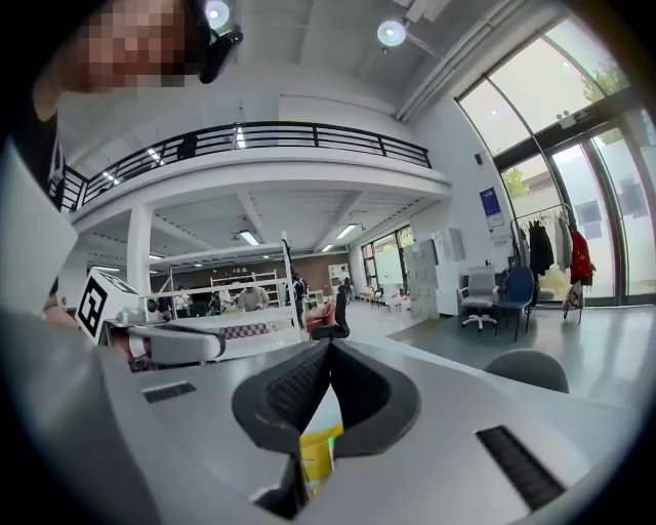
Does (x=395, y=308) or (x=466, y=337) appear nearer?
(x=466, y=337)

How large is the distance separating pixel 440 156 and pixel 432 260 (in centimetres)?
244.4

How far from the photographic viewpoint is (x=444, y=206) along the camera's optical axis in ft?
9.535

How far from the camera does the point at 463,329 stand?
1.871 m

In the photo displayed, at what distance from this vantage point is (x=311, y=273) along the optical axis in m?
5.143

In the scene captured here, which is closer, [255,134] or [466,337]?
[466,337]

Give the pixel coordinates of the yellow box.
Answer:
[319,452]

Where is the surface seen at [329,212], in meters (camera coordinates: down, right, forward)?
(-1.197, -0.021, 3.535)

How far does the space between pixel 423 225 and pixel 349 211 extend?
6.658 ft

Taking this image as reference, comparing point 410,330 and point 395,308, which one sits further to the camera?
point 395,308

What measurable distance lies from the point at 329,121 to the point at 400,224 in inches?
134.83

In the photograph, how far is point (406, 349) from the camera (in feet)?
2.147

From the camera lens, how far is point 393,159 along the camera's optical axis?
2.215 meters

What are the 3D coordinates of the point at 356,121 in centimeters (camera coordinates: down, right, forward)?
(-318.8, 57.7, 272.9)

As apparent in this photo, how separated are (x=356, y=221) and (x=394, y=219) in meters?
1.201

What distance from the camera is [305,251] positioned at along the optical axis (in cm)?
521.8

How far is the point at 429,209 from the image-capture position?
3.297 m

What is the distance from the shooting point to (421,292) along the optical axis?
11.251 feet
